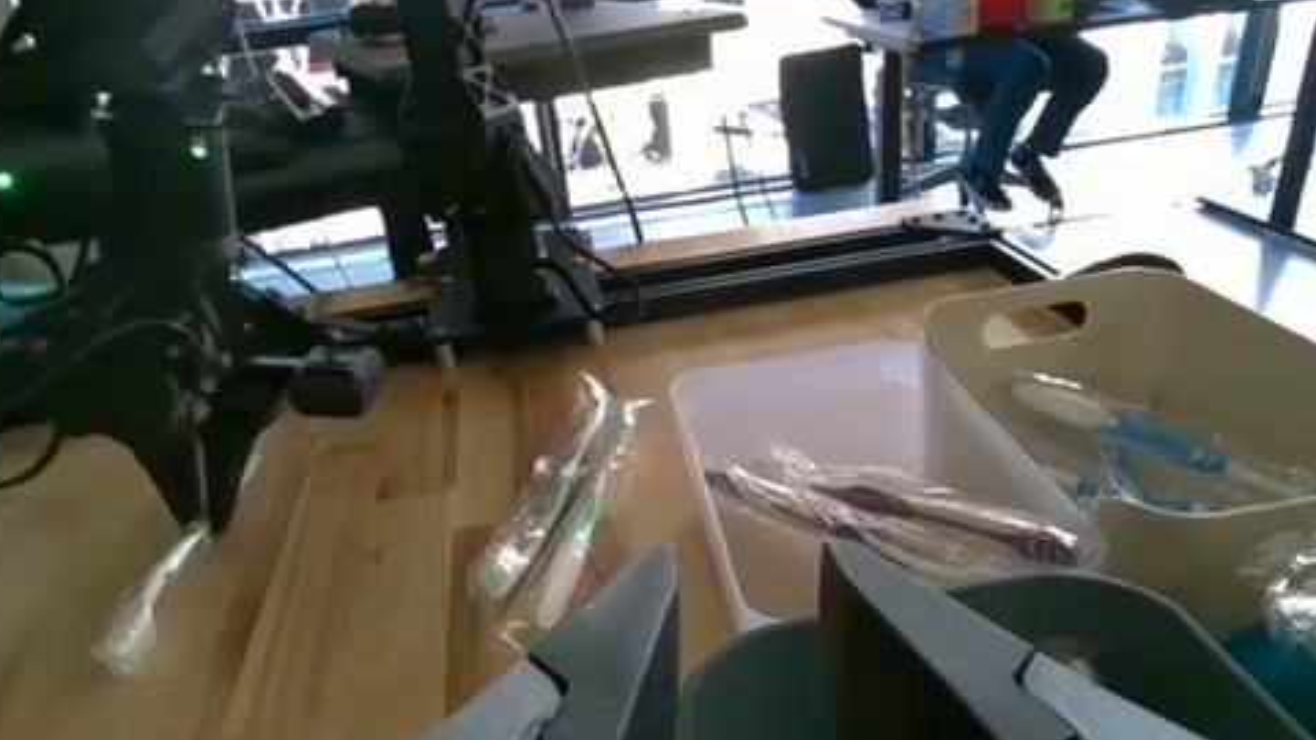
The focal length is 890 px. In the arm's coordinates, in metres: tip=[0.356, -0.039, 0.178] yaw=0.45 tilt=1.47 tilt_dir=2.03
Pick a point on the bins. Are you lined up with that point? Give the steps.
Bins: pixel (884, 489)
Where the gripper would land if lowered straight down: below the picture
Gap right in the picture ≈ 0.062 m
Gap up in the picture ≈ 0.243 m
Picture right, in the arm's axes = (cos(yaw), sin(yaw)) = (cos(0.45), sin(0.45)) = (0.900, 0.435)
Picture up, in the arm's axes = (-sin(yaw), cos(yaw)) = (-0.435, 0.900)
Move = gap right × picture right + gap up × picture up = 0.062 × (0.900, 0.435) + 0.243 × (-0.435, 0.900) = (-0.050, 0.246) m
Target = tip + move = (0.356, -0.039) + (-0.050, 0.246) = (0.306, 0.207) m
Distance to move = √((-0.050)² + 0.246²) = 0.251 m
Lined up (within 0.02 m)? 0.251 ≥ 0.02, so no
